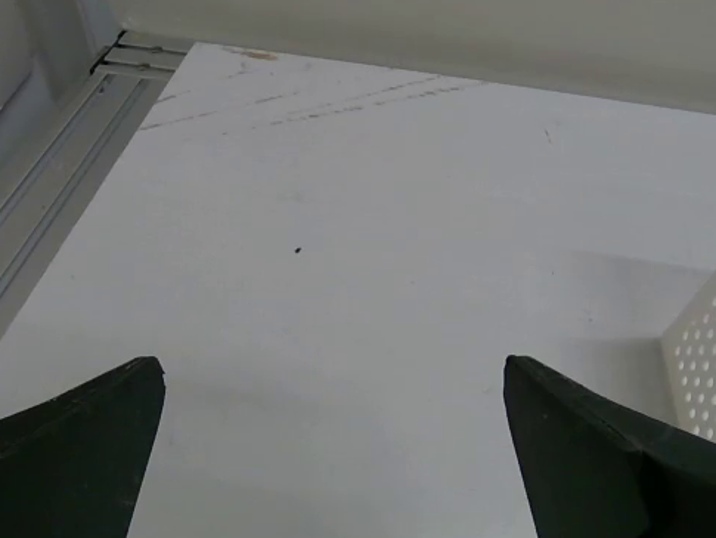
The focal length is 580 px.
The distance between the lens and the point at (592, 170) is 412 millimetres.
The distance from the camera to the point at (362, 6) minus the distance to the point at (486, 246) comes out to 135 millimetres.
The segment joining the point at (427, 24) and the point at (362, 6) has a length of 56 millimetres.
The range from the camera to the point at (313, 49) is 517 millimetres.
